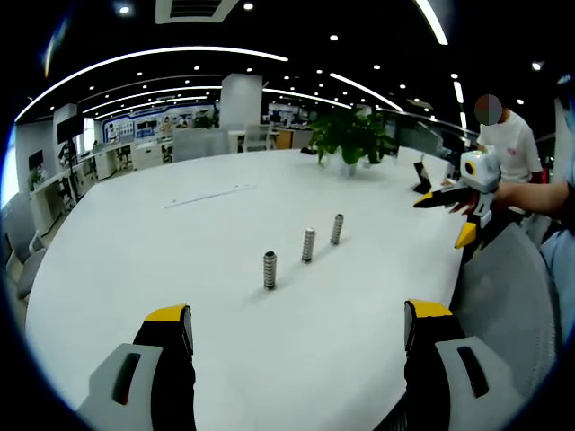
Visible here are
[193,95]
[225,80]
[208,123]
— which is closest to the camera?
[208,123]

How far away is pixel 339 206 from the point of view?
50.1 cm

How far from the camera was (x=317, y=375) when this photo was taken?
0.14m

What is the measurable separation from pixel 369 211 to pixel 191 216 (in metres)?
0.45

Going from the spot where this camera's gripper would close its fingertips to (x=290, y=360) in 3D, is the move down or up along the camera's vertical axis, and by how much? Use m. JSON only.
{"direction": "down", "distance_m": 0.089}

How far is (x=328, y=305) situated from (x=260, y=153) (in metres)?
1.05

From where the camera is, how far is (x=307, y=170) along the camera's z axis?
812 millimetres

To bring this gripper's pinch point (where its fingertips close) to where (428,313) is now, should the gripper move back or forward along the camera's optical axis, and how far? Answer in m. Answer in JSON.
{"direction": "back", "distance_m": 0.041}

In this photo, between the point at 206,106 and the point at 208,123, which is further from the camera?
the point at 206,106

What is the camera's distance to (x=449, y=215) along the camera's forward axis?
1.779 ft

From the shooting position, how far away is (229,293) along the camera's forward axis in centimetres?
22.9

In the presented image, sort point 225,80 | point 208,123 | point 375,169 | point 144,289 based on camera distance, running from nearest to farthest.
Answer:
point 144,289
point 375,169
point 208,123
point 225,80

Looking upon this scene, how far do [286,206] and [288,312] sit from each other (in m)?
0.30

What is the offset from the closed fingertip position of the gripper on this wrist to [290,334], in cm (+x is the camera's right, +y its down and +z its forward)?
(-1.0, 7.3, 6.9)

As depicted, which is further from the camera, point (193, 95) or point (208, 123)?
point (193, 95)

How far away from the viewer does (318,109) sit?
608.2 cm

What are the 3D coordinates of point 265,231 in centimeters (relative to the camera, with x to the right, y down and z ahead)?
(-5.9, 2.7, 36.8)

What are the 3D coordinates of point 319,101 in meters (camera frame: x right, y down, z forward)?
(0.848, -4.192, 5.957)

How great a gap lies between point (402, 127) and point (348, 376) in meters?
7.34

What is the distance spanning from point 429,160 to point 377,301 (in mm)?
1502

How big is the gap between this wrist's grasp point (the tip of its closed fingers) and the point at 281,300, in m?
0.12

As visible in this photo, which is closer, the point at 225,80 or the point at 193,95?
the point at 225,80

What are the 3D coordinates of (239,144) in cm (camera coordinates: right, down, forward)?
(-98.9, -128.4, 305.4)

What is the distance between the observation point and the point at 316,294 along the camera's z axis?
9.55 inches

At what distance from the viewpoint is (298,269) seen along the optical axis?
0.28 m

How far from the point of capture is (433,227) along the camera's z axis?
1.450 ft

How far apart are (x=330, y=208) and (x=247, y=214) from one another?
207 mm
